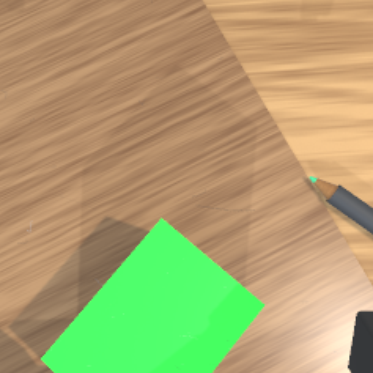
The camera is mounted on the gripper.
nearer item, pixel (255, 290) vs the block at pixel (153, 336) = the block at pixel (153, 336)
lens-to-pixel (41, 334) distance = 181 mm
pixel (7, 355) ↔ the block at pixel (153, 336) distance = 77 mm
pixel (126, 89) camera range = 204 mm
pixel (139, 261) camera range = 140 mm
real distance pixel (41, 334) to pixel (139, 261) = 68 mm
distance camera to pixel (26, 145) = 197 mm
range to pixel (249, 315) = 137 mm
